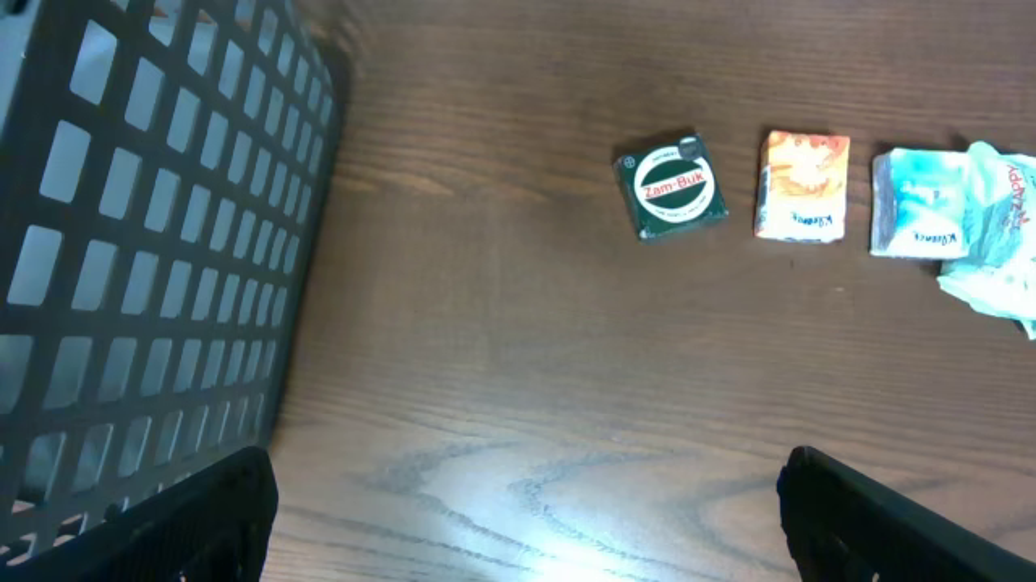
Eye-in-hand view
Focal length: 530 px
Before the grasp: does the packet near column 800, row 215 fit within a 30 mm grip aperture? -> nope
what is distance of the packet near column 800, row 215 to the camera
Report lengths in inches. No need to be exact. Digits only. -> 14
